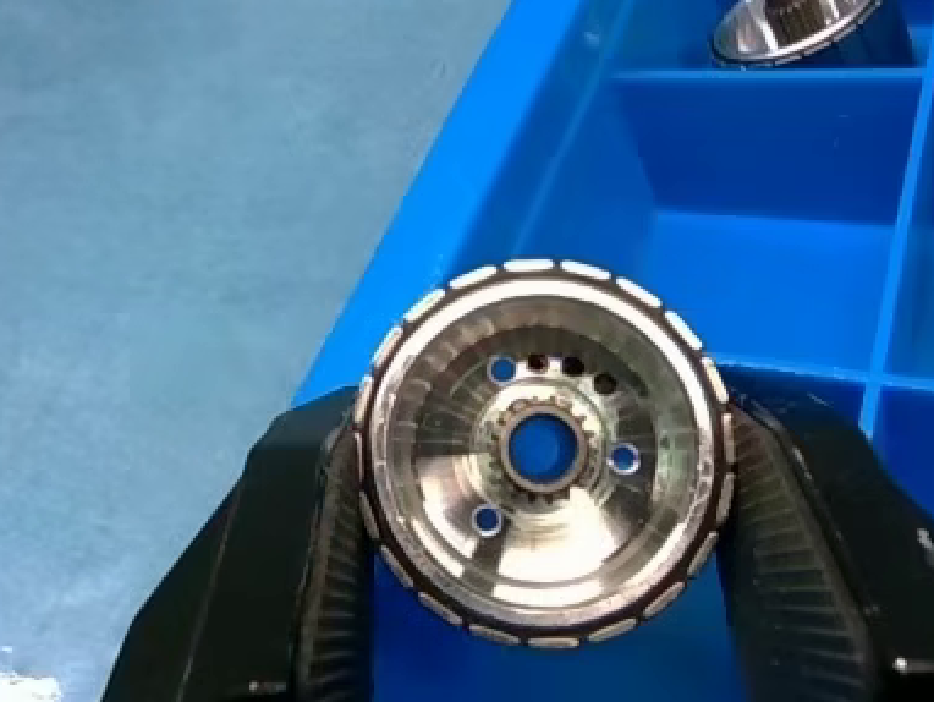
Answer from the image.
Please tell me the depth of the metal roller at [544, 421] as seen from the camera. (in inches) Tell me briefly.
Looks like 3.8 inches.
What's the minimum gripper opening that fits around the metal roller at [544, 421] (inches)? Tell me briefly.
The metal roller at [544, 421]: about 1.4 inches.
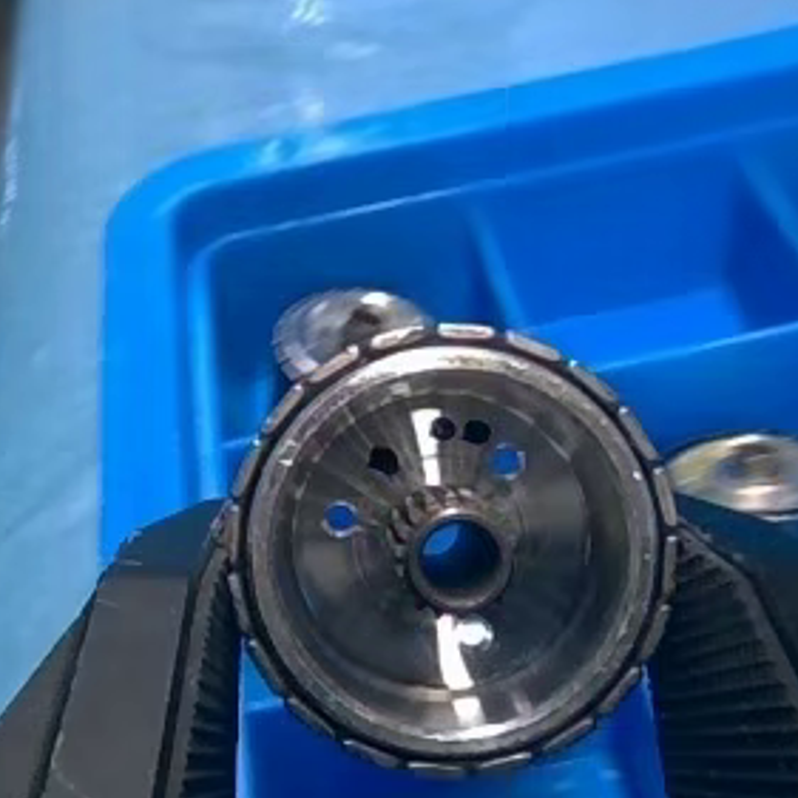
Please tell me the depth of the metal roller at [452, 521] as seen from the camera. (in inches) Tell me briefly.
Looks like 3.5 inches.
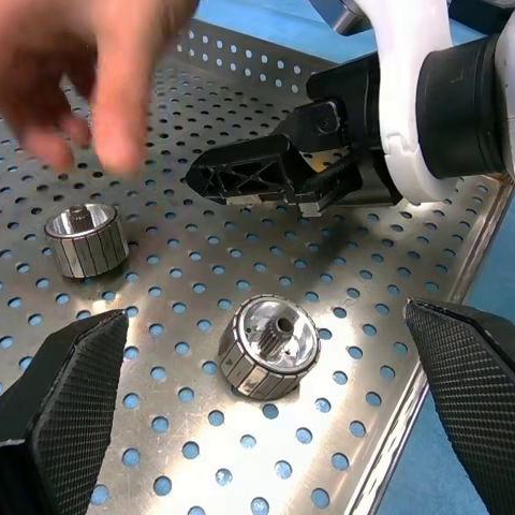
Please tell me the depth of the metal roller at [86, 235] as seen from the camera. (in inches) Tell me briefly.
Looks like 7.3 inches.
